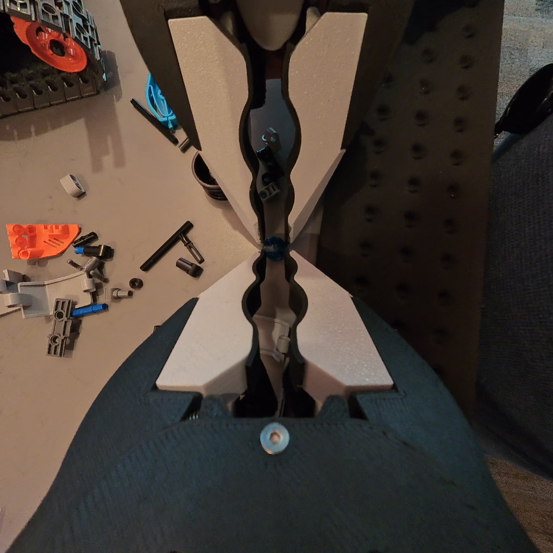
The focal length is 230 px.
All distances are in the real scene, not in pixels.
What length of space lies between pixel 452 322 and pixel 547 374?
0.042 metres

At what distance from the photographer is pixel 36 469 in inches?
6.05

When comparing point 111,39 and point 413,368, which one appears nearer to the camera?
point 413,368

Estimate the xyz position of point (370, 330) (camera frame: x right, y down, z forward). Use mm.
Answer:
(32, 18, 80)

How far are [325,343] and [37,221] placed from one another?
0.729ft

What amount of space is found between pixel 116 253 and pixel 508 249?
239 mm

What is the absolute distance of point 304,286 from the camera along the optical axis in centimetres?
10.0

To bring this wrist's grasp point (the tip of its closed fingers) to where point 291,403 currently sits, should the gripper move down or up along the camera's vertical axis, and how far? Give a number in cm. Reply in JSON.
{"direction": "down", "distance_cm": 9.7}

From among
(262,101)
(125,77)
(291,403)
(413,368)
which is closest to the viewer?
(413,368)

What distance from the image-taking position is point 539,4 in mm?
1314

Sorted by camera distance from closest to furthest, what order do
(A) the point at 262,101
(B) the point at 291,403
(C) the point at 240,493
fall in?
(C) the point at 240,493 < (A) the point at 262,101 < (B) the point at 291,403

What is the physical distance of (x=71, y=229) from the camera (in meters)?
0.165

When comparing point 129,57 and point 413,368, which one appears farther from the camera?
point 129,57

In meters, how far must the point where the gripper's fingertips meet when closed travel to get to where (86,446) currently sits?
0.121

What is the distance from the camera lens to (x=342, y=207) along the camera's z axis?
141 mm

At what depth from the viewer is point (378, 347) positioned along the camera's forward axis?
74mm

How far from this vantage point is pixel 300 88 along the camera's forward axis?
0.088m

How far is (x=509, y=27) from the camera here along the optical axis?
4.294 feet

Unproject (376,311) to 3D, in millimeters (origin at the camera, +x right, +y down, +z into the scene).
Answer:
(58, 20, 134)

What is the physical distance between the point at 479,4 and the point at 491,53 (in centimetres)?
3.5

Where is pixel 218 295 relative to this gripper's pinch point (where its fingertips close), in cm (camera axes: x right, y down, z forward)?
(-2.4, 2.3, -5.6)

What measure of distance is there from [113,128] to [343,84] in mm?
176

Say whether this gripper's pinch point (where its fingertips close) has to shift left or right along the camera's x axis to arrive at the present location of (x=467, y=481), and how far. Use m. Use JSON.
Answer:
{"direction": "right", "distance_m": 0.038}

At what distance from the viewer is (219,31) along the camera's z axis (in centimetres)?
7.9

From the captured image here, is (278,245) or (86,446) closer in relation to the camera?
(86,446)

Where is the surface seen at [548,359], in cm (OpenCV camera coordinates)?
(13.0, 3.9, 11.1)
